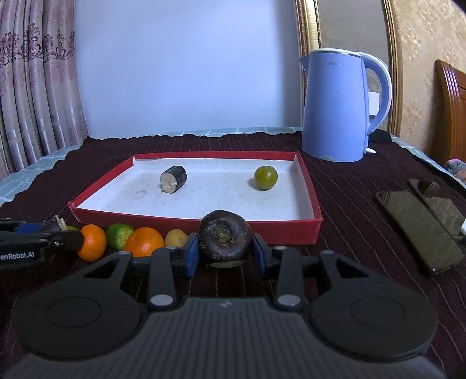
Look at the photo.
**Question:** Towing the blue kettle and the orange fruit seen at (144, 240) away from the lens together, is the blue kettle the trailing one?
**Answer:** no

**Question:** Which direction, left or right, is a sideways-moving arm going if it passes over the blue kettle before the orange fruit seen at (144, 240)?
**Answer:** left

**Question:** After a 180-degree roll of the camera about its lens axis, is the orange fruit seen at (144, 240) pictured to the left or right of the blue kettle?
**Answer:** right

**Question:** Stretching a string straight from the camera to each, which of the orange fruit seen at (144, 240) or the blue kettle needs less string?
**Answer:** the orange fruit

